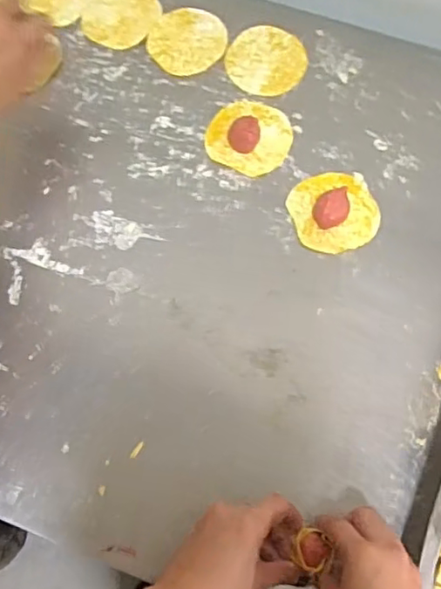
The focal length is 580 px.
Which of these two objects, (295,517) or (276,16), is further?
(276,16)

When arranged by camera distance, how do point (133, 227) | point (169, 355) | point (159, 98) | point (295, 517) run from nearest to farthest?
point (295, 517)
point (169, 355)
point (133, 227)
point (159, 98)

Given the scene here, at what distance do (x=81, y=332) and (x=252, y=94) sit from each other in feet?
1.005

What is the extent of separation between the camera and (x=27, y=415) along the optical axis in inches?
19.38

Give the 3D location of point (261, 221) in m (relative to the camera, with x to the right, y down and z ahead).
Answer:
(0.039, -0.069, 0.574)

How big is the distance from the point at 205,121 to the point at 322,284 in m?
0.210

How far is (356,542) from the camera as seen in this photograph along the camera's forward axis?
1.255 feet

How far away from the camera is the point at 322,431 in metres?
0.500

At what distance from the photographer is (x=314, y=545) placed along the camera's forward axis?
0.431 m

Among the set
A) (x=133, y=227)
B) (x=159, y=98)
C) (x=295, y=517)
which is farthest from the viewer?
(x=159, y=98)

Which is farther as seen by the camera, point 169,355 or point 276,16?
point 276,16

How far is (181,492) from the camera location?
0.469m

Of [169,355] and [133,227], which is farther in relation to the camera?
[133,227]

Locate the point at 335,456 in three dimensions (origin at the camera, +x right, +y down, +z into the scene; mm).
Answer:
(98, 140, 492)

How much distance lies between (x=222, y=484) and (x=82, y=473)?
0.395 feet

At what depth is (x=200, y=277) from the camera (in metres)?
0.549

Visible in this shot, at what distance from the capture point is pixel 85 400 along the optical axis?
1.645 feet

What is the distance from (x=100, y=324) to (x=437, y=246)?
32.6 centimetres

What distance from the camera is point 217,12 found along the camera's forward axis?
67.2 centimetres

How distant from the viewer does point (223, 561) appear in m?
0.386

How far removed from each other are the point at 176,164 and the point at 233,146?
0.060 metres

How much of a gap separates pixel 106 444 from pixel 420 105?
462mm

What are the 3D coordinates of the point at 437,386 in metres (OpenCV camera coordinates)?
(0.190, 0.082, 0.517)
